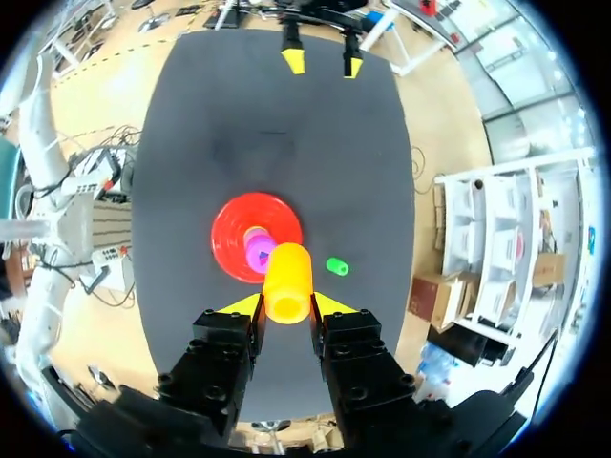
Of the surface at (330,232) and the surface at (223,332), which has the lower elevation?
the surface at (330,232)
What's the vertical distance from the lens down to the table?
about 38.7 cm
